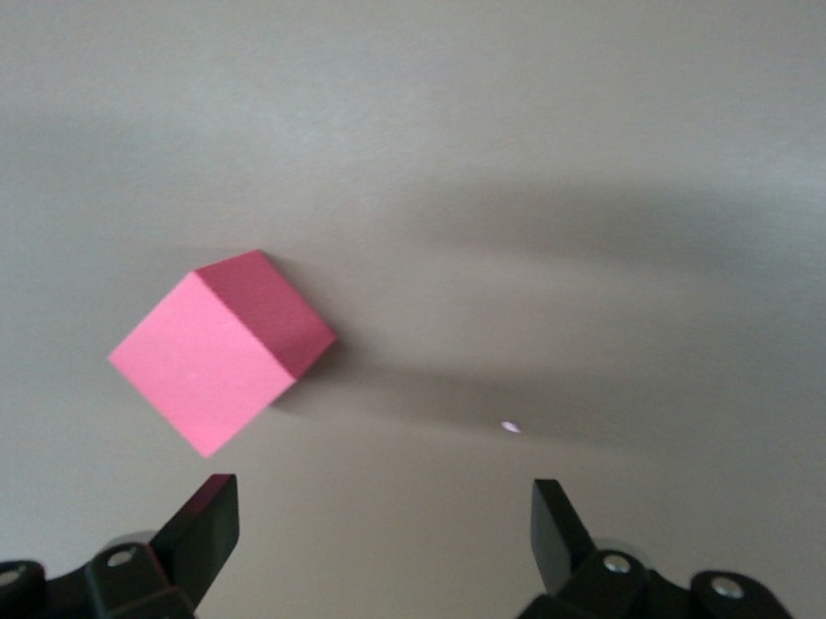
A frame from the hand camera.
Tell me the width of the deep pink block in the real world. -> Approx. 7.9 cm.
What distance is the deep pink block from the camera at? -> Approx. 19.8 cm.
